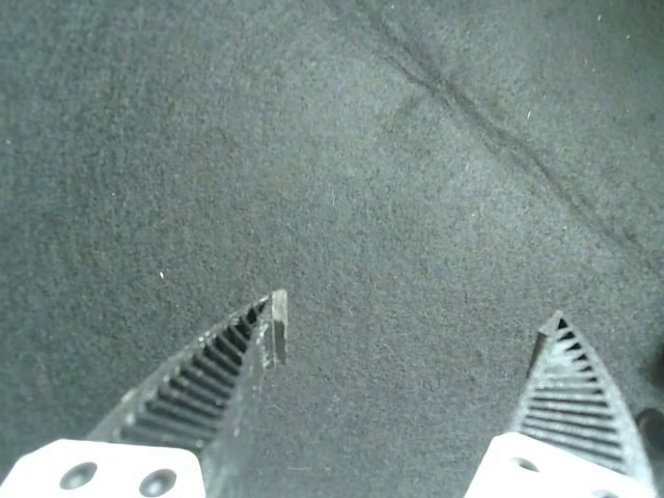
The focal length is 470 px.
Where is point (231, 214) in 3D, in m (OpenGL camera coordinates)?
(-0.030, 0.010, -0.160)

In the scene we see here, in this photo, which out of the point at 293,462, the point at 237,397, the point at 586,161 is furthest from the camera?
the point at 586,161

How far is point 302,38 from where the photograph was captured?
0.179 meters

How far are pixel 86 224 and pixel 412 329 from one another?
11.2cm

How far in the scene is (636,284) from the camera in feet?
0.613

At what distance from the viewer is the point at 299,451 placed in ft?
0.486

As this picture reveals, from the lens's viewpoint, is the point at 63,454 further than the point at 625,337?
No

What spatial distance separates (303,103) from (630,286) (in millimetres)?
146

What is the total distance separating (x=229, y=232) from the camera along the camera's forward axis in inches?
6.22

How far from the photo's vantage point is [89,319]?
0.144m

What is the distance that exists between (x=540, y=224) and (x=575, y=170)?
30mm

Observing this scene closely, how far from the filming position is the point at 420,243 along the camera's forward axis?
17.1cm

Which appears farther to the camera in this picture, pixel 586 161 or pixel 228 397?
pixel 586 161

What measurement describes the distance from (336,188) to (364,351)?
5.8 cm

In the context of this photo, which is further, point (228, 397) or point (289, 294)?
point (289, 294)

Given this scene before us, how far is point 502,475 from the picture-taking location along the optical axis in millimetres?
69

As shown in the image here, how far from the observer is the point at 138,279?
0.149 meters

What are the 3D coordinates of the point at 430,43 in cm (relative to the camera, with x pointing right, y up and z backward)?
(4.4, 8.1, -19.0)

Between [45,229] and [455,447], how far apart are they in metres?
0.150

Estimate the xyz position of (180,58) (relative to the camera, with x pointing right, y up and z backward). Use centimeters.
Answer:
(-5.0, 6.5, -16.7)

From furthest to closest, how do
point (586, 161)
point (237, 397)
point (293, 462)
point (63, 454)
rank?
1. point (586, 161)
2. point (293, 462)
3. point (237, 397)
4. point (63, 454)

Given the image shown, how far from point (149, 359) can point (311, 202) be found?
7.3 cm

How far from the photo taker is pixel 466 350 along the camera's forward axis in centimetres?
16.6
